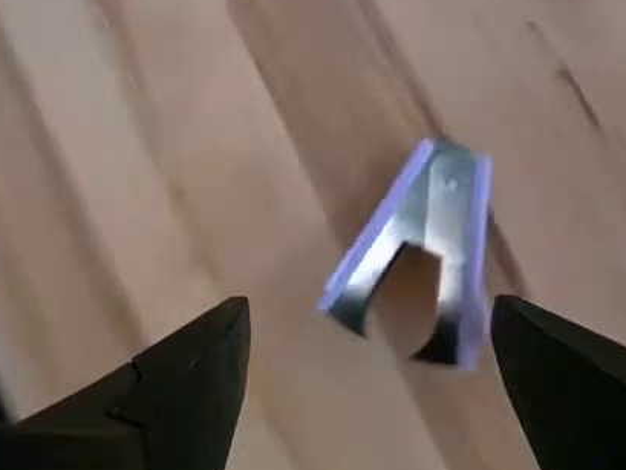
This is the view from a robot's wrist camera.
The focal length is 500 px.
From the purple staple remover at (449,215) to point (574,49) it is 2.0 inches.
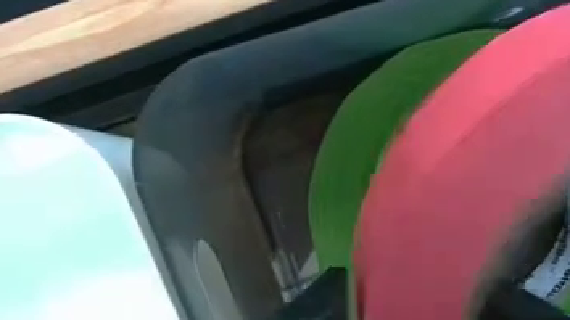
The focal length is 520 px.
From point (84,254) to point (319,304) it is 2.5 inches.
